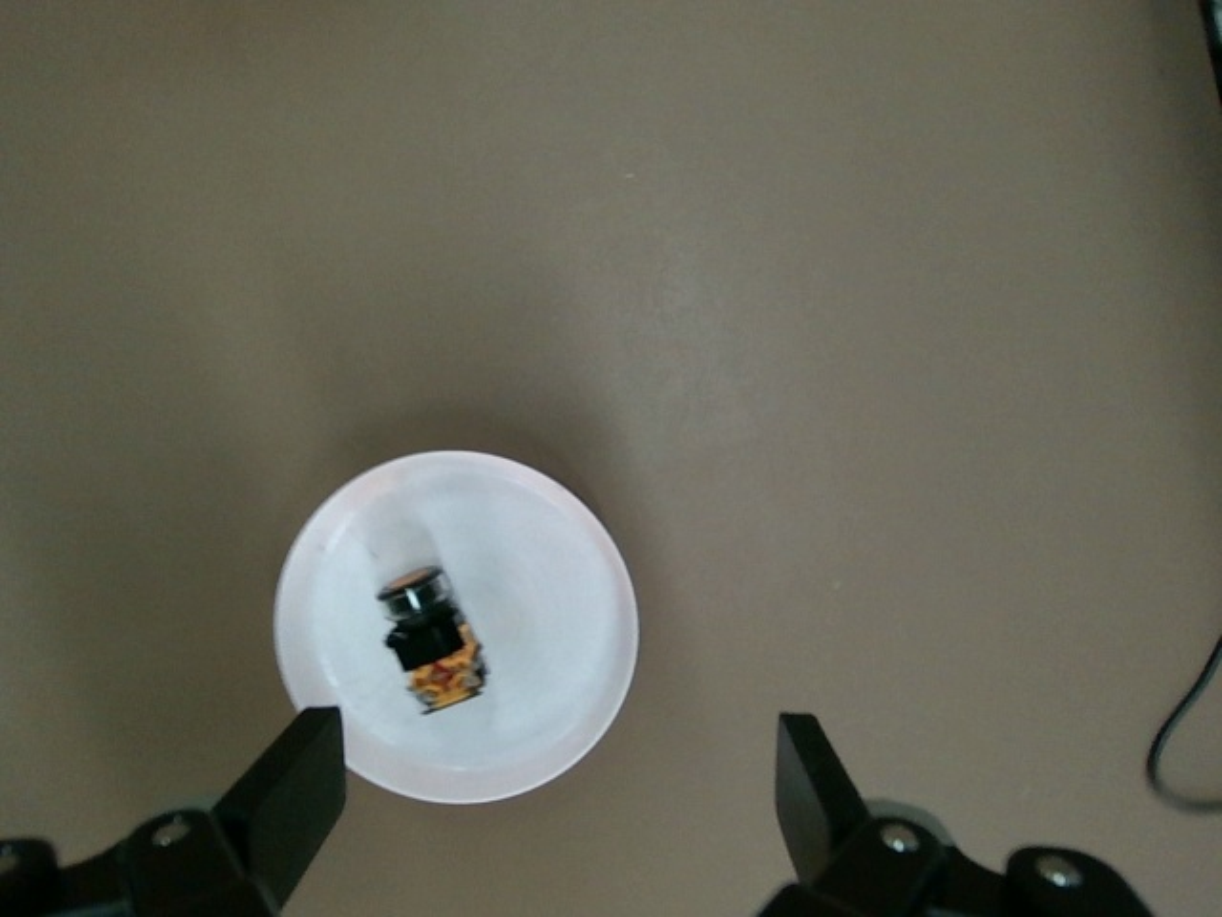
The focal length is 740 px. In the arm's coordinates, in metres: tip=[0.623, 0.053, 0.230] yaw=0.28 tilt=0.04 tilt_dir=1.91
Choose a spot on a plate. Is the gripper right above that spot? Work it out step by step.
Plate: pixel (573, 554)
Going straight down, the gripper lands at: (592, 548)
Gap right in the picture: about -0.009 m
Gap up in the picture: about -0.004 m
Picture right, in the arm's axes = (cos(yaw), sin(yaw)) = (cos(0.28), sin(0.28)) = (0.961, 0.276)
Picture up, in the arm's axes = (-sin(yaw), cos(yaw)) = (-0.276, 0.961)
Move = gap right * picture right + gap up * picture up = -0.009 * (0.961, 0.276) + (-0.004) * (-0.276, 0.961) = (-0.008, -0.006) m
New position = tip + move = (0.623, 0.053) + (-0.008, -0.006) = (0.615, 0.047) m
Length of the move = sqrt((-0.008)^2 + (-0.006)^2) = 0.010 m
Lined up (within 0.02 m)? 0.010 < 0.02, so yes
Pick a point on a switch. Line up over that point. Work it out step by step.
Switch: pixel (430, 640)
Going straight down, the gripper lands at: (592, 548)
Gap right in the picture: about -0.080 m
Gap up in the picture: about -0.042 m
Picture right, in the arm's axes = (cos(yaw), sin(yaw)) = (cos(0.28), sin(0.28)) = (0.961, 0.276)
Picture up, in the arm's axes = (-sin(yaw), cos(yaw)) = (-0.276, 0.961)
Move = gap right * picture right + gap up * picture up = -0.080 * (0.961, 0.276) + (-0.042) * (-0.276, 0.961) = (-0.065, -0.062) m
New position = tip + move = (0.623, 0.053) + (-0.065, -0.062) = (0.558, -0.009) m
Length of the move = sqrt((-0.065)^2 + (-0.062)^2) = 0.090 m
Lined up before the move (within 0.02 m)? 0.090 >= 0.02, so no
